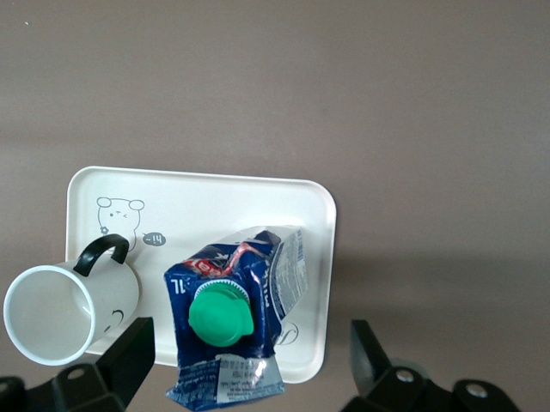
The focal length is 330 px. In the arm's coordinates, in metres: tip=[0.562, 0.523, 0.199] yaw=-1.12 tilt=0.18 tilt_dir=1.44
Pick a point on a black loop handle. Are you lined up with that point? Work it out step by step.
Black loop handle: at (115, 240)
Going straight down, the gripper lands at: (257, 324)
Offset right in the image ≈ -0.179 m
Offset up in the image ≈ 0.023 m
Image right, in the arm's axes = (cos(yaw), sin(yaw)) = (cos(-1.12), sin(-1.12)) = (0.436, -0.900)
Image up, in the arm's axes = (-sin(yaw), cos(yaw)) = (0.900, 0.436)
Move = offset right × image right + offset up × image up = -0.179 × (0.436, -0.900) + 0.023 × (0.900, 0.436) = (-0.057, 0.171) m
Target = tip + move = (0.562, 0.523) + (-0.057, 0.171) = (0.505, 0.694) m
Distance to move = √((-0.057)² + 0.171²) = 0.180 m
Lined up (within 0.02 m)? 0.180 ≥ 0.02, so no
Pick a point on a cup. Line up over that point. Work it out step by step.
Cup: at (64, 305)
Going straight down, the gripper lands at: (257, 324)
Offset right in the image ≈ -0.252 m
Offset up in the image ≈ -0.050 m (measured parallel to the ground, though from here the point appears above the landing spot)
Image right, in the arm's axes = (cos(yaw), sin(yaw)) = (cos(-1.12), sin(-1.12)) = (0.436, -0.900)
Image up, in the arm's axes = (-sin(yaw), cos(yaw)) = (0.900, 0.436)
Move = offset right × image right + offset up × image up = -0.252 × (0.436, -0.900) + (-0.050) × (0.900, 0.436) = (-0.155, 0.205) m
Target = tip + move = (0.562, 0.523) + (-0.155, 0.205) = (0.407, 0.728) m
Distance to move = √((-0.155)² + 0.205²) = 0.257 m
Lined up before the move (within 0.02 m)? 0.257 ≥ 0.02, so no
